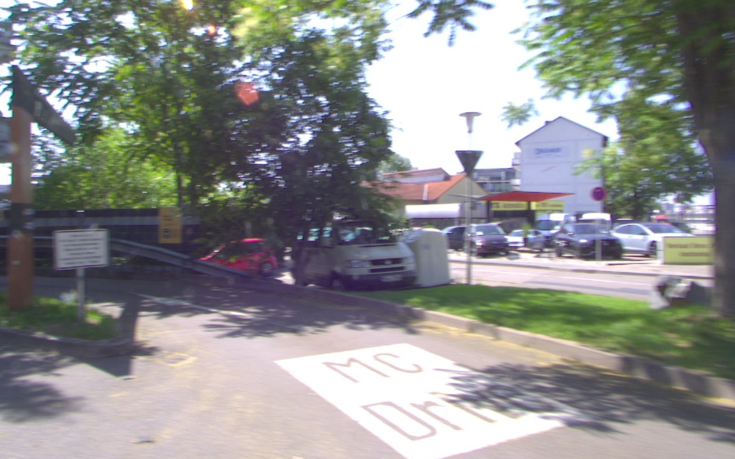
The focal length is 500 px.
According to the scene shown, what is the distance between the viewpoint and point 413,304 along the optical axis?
7773 mm

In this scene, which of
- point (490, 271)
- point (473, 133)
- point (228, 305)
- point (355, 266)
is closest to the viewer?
point (228, 305)

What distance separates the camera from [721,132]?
5.87 m

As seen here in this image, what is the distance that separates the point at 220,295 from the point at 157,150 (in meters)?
6.17

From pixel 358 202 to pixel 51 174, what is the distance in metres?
12.9

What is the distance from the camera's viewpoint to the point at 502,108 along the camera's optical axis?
11481 mm

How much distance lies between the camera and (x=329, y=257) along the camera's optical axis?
39.0 feet

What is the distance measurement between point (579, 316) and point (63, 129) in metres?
8.96

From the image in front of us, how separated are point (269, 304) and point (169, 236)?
199 inches

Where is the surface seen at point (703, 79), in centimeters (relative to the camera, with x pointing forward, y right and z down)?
(619, 387, -168)

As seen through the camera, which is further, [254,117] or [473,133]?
[473,133]

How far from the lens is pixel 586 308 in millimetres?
7613

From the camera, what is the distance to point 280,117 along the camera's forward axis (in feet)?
31.5

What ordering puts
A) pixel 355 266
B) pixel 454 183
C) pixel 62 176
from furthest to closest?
pixel 454 183 → pixel 62 176 → pixel 355 266

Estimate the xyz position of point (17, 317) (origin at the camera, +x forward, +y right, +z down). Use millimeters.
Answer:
(5943, -4389, 1069)

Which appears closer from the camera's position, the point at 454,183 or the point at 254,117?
the point at 254,117

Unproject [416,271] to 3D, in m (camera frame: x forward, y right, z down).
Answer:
(11.59, 1.08, 0.91)

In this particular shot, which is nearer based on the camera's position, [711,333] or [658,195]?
[711,333]

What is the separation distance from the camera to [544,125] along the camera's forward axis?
70355 mm

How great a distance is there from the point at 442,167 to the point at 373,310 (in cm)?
5824

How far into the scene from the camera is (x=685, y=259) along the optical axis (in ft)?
70.3

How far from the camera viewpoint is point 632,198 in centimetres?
7472

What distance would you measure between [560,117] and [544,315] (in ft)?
225
